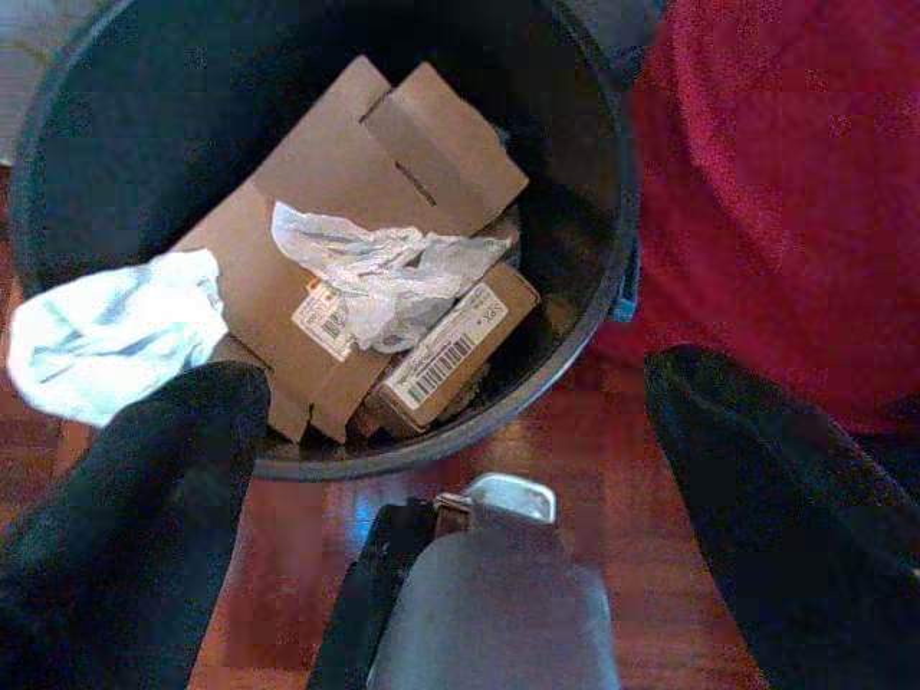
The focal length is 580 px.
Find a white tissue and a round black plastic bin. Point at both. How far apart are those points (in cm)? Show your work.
White tissue: at (394, 301), depth: about 40.7 cm
Round black plastic bin: at (167, 99), depth: about 35.4 cm
Offset in the image plane: about 17.9 cm
Depth offset = 40.7 - 35.4 = 5.3 cm
Total distance = sqrt(offset in the image plane^2 + depth offset^2) = sqrt(17.9^2 + 5.3^2) = 18.7 cm
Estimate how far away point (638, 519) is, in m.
0.613
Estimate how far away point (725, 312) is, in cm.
39.9
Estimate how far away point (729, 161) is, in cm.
29.8
